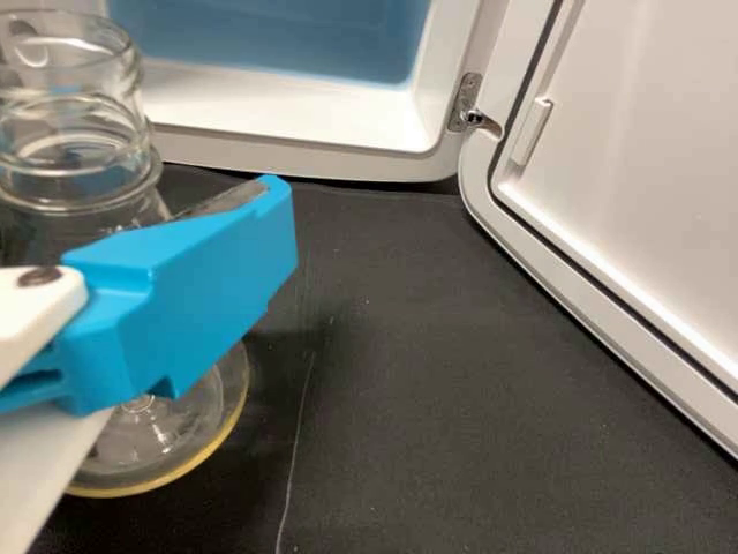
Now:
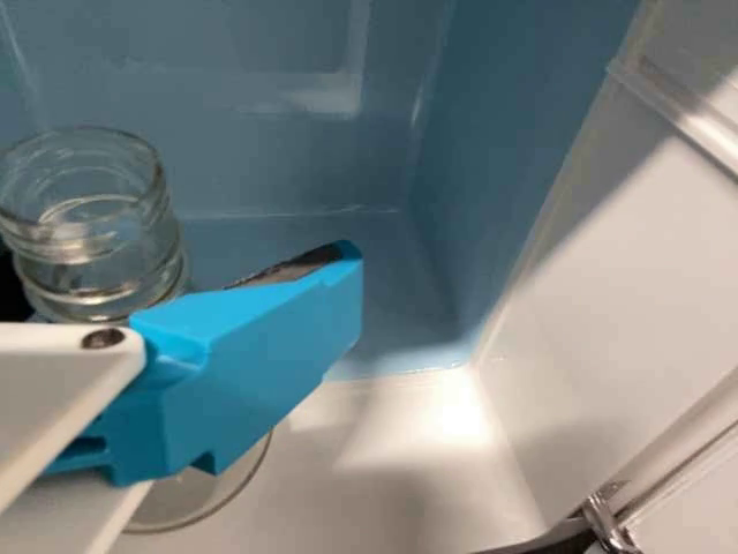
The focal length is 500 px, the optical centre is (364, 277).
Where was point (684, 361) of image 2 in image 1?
out of view
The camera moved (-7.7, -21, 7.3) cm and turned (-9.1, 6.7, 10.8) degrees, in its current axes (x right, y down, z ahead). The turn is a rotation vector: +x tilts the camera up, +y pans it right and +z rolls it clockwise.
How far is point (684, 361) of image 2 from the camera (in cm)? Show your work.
Match in image 1: out of view, so can't triangulate
Depth by eye ≈ 15.0 cm
